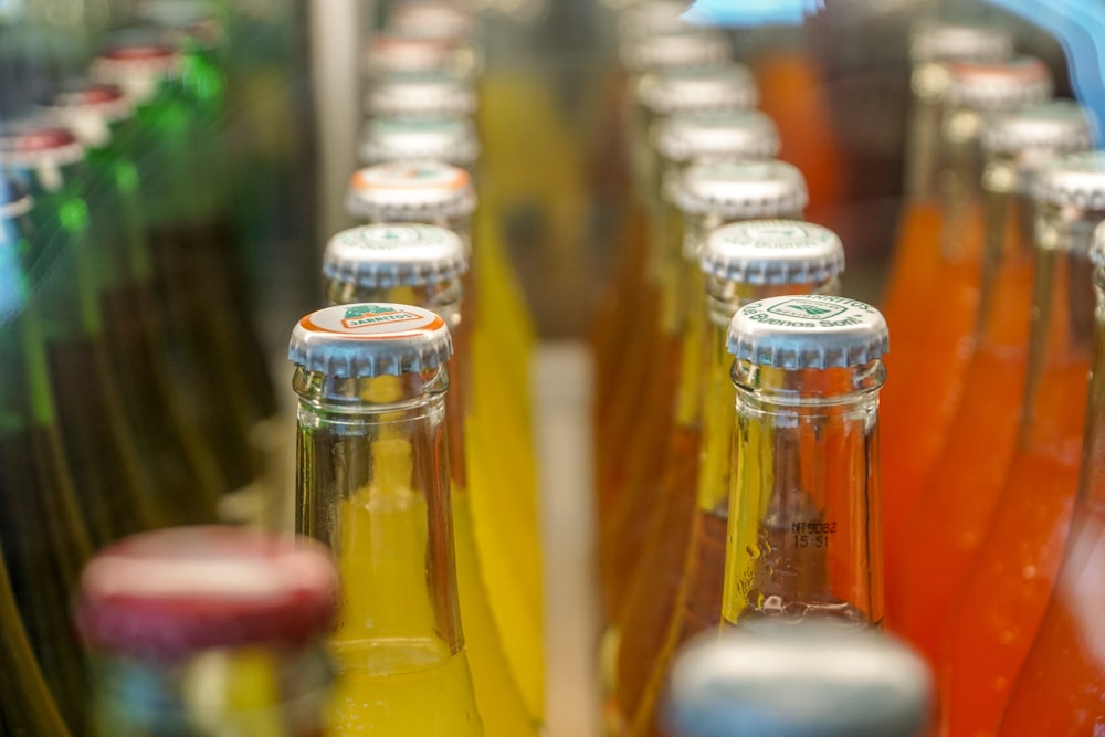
Q: Compute the norm of the vector from the green and white bottle cap seen at (369, 339) to the crimped metal cap seen at (808, 333). Use cm. Return JSON.
A: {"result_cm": 8.3}
Q: depth of the spot at pixel (907, 596)
Use cm. Return JSON.
A: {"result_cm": 54.4}
Q: Which is closest to the camera between the crimped metal cap seen at (808, 333) and the bottle cap seen at (204, 592)? Return JSON.
A: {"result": "bottle cap"}
Q: I'd like the distance from the camera to the green and white bottle cap seen at (369, 339). Use cm. Return JSON.
A: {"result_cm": 37.4}
Q: Find the distance between the spot at pixel (723, 179) and the camera. Use cm. Return JSON.
A: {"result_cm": 51.7}
Q: Distance between the bottle cap seen at (204, 592) and the spot at pixel (907, 596) please
Use cm. Return JSON.
A: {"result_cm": 30.8}
Q: Guess how far the spot at pixel (751, 432) is from the lens. Use cm. Return JSON.
A: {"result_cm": 39.1}
